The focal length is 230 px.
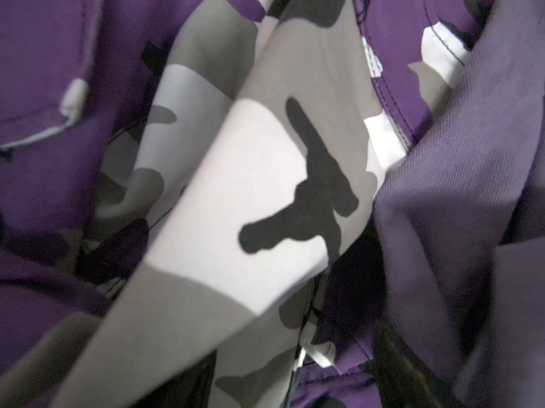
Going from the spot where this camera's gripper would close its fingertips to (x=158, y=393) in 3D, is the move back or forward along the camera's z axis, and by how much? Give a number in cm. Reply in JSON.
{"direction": "back", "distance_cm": 3.1}

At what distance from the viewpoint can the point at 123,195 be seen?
0.099 metres

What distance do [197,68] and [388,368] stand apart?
13.8 cm

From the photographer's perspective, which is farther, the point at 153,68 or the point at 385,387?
the point at 153,68

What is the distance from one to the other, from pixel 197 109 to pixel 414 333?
0.129 m

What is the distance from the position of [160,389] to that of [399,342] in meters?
0.074

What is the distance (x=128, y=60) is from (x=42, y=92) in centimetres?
3.0

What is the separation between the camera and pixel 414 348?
0.085 metres

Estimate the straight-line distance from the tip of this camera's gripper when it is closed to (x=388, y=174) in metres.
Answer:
0.081

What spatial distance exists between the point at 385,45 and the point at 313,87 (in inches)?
2.40

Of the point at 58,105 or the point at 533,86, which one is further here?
the point at 533,86

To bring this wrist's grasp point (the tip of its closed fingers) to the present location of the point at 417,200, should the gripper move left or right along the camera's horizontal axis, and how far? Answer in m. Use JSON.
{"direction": "right", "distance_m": 0.061}

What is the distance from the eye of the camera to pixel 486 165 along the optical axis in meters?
0.095

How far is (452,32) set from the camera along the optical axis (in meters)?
0.116

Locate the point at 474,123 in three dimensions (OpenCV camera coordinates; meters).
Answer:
(0.092, -0.035, 0.096)

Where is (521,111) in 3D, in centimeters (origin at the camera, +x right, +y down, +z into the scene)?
(11.7, -4.1, 9.7)

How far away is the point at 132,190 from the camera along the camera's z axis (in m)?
0.099

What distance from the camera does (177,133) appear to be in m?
0.105

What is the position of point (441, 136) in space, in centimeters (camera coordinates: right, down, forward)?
(7.9, -2.9, 9.9)

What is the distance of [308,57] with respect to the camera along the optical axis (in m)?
0.072

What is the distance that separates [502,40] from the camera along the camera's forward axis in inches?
3.90

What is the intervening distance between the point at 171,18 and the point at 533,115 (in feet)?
0.570

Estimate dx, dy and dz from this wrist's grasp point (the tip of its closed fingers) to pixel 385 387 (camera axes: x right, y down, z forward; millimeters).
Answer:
(32, 13, -15)

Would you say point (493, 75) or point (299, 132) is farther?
point (493, 75)

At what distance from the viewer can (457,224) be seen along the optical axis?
0.098 meters
